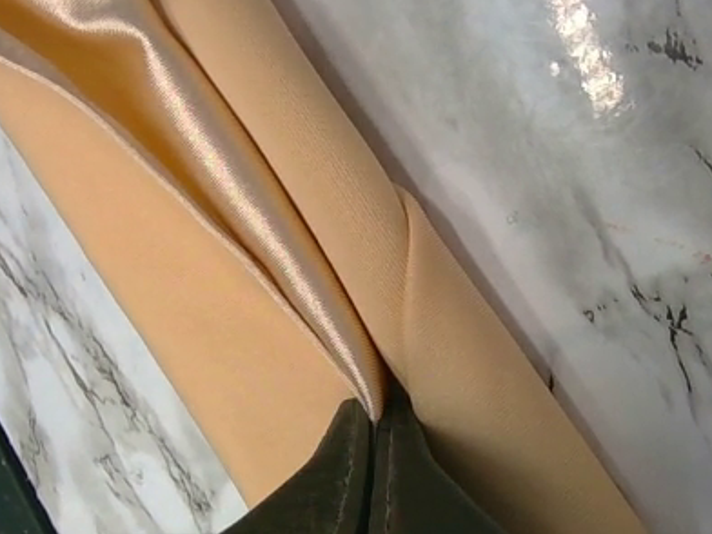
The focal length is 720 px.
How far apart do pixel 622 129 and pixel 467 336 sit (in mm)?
43

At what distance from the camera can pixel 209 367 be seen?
16.7 centimetres

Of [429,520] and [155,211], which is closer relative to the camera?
[429,520]

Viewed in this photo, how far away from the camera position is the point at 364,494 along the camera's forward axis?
9.5 centimetres

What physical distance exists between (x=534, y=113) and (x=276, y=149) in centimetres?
4.8

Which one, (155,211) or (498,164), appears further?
(155,211)

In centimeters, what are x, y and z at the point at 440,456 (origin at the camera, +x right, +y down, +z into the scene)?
(1.5, 3.4, 12.5)

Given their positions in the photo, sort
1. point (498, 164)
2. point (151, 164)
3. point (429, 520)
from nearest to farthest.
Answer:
point (429, 520) → point (498, 164) → point (151, 164)

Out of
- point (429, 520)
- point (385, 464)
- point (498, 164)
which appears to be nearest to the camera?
point (429, 520)

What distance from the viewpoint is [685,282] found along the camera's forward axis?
10.9 centimetres

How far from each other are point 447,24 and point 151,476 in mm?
174

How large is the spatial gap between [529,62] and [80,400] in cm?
19.4

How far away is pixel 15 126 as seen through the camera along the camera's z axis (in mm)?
176

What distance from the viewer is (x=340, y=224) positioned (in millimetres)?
133

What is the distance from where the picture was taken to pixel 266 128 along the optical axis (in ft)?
0.450

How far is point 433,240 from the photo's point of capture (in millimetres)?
130

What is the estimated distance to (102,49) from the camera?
14.8cm

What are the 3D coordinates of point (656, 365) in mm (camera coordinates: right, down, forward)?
(50, 16, 115)

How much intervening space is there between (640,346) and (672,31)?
0.049 m

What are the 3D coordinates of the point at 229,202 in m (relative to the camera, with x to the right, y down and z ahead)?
(-0.024, -0.012, 0.142)

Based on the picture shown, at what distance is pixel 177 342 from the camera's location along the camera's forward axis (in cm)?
17.1

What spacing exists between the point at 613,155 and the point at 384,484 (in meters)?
0.062

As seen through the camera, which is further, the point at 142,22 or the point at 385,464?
the point at 142,22
